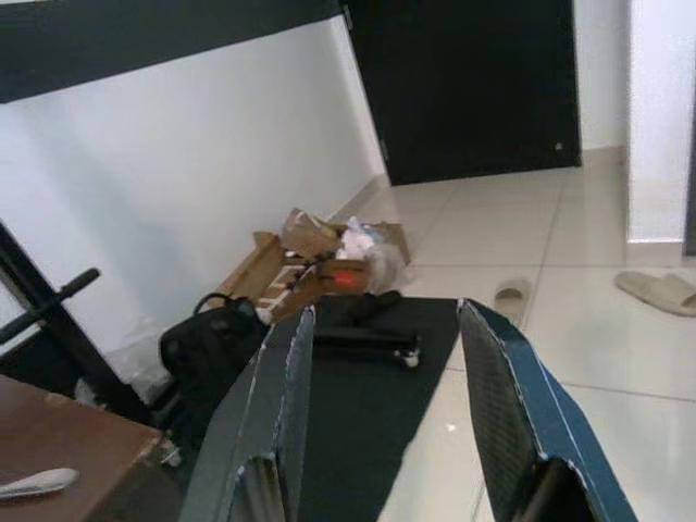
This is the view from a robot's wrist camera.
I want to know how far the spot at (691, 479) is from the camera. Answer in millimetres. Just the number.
726
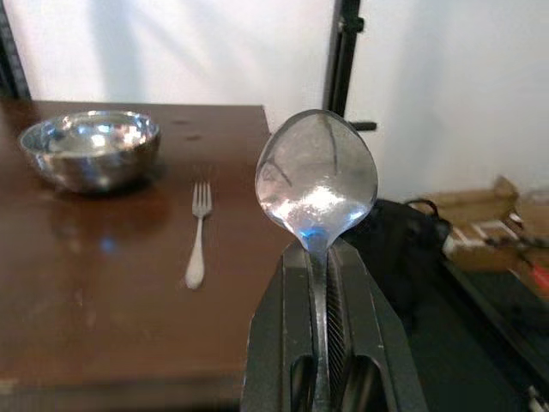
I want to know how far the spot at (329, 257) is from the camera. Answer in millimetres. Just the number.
94
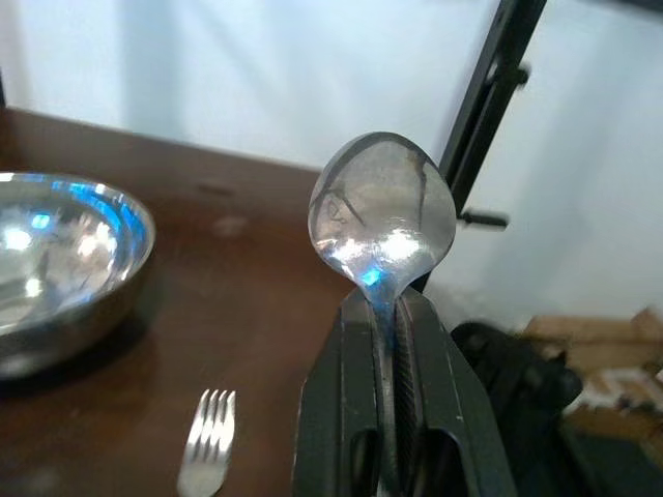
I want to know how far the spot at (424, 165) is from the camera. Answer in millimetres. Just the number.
125
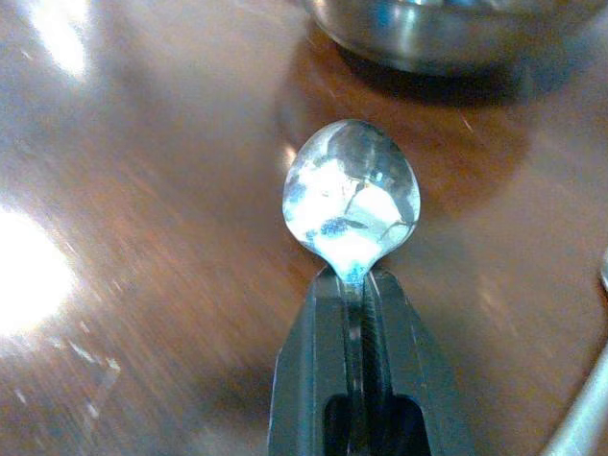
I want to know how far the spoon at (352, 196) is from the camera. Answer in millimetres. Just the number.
106
